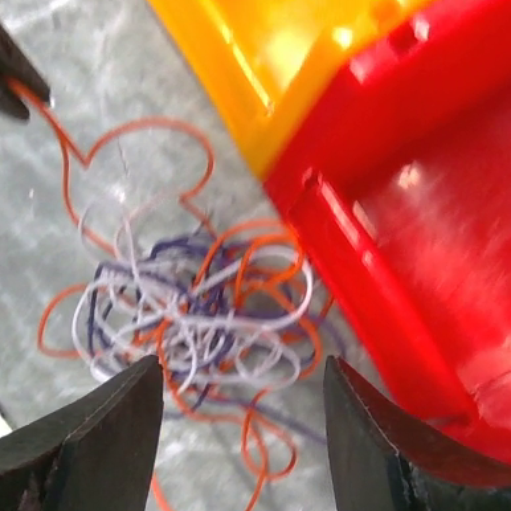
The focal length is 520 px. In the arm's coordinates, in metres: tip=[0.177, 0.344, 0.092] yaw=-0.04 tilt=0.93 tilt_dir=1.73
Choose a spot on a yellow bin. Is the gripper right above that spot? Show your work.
Yellow bin: pixel (241, 49)
Spot straight below the gripper: (296, 354)
Offset right in the picture ≈ -0.010 m
Offset up in the picture ≈ 0.110 m
Picture right, in the arm's axes = (cos(yaw), sin(yaw)) = (cos(-0.04), sin(-0.04)) = (0.999, -0.040)
Picture up, in the arm's axes = (-sin(yaw), cos(yaw)) = (0.040, 0.999)
Move = offset right · picture right + offset up · picture up = -0.010 · (0.999, -0.040) + 0.110 · (0.040, 0.999) = (-0.006, 0.110) m
Goal = tip + move = (0.177, 0.344) + (-0.006, 0.110) = (0.171, 0.454) m
Length of the move = √((-0.006)² + 0.110²) = 0.110 m
Lined up (within 0.02 m)? 0.110 ≥ 0.02, so no
